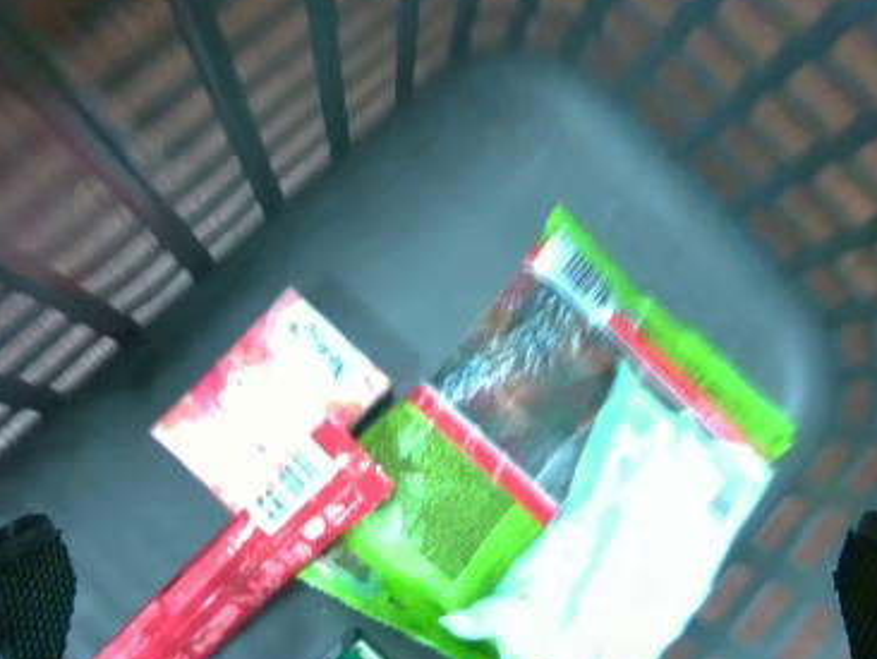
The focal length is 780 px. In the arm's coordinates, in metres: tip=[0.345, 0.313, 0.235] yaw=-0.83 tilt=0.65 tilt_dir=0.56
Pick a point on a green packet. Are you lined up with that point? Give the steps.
Green packet: pixel (427, 554)
Where the gripper would land if lowered vertically: (382, 468)
Offset right in the picture ≈ 0.018 m
Offset up in the picture ≈ -0.033 m
Picture right, in the arm's axes = (cos(yaw), sin(yaw)) = (cos(-0.83), sin(-0.83)) = (0.675, -0.738)
Picture up, in the arm's axes = (-sin(yaw), cos(yaw)) = (0.738, 0.675)
Move = offset right · picture right + offset up · picture up = 0.018 · (0.675, -0.738) + (-0.033) · (0.738, 0.675) = (-0.012, -0.036) m
Target = tip + move = (0.345, 0.313) + (-0.012, -0.036) = (0.333, 0.277) m
Distance to move = √((-0.012)² + (-0.036)²) = 0.038 m
Lined up (within 0.02 m)? 0.038 ≥ 0.02, so no
